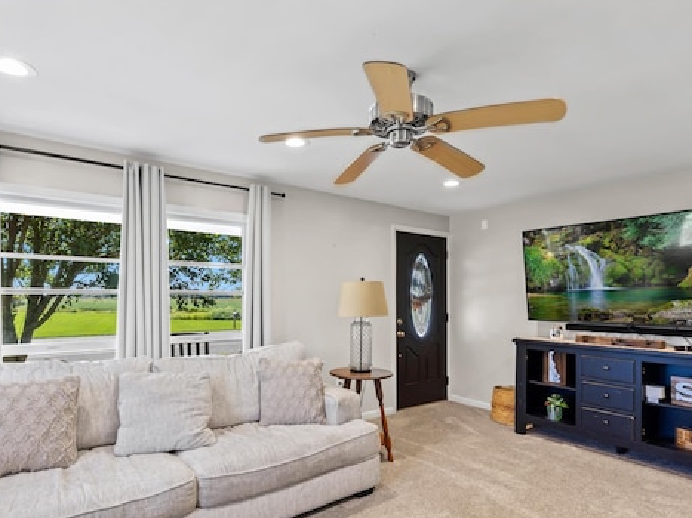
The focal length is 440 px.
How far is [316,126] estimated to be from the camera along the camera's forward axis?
9.17 feet

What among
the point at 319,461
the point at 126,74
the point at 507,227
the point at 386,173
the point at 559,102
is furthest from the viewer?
the point at 507,227

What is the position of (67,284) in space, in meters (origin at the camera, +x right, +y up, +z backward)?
(-2.02, -0.19, -3.01)

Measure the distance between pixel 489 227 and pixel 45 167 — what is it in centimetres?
445

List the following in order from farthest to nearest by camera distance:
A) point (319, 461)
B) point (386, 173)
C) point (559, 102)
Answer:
point (386, 173), point (319, 461), point (559, 102)

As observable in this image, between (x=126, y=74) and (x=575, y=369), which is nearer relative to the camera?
(x=126, y=74)

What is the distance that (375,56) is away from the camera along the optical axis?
2.02m

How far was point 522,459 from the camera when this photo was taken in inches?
142

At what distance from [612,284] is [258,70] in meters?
3.64

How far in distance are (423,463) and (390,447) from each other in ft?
0.93

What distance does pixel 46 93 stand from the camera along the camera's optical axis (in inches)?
90.3

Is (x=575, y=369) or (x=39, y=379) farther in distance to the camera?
(x=575, y=369)

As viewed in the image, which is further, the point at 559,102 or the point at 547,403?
the point at 547,403

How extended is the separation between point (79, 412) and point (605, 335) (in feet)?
14.2

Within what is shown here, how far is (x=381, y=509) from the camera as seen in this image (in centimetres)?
266

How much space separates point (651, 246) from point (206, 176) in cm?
380

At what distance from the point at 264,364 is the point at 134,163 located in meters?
1.77

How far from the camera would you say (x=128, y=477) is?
77.4 inches

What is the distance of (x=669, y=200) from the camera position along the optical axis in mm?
3971

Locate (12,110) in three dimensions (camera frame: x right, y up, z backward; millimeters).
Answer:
(-1948, 864, -2463)

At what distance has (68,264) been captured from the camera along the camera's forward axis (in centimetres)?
303

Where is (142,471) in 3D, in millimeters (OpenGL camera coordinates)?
(-1011, -1058, -2032)

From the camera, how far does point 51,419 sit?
2105 mm
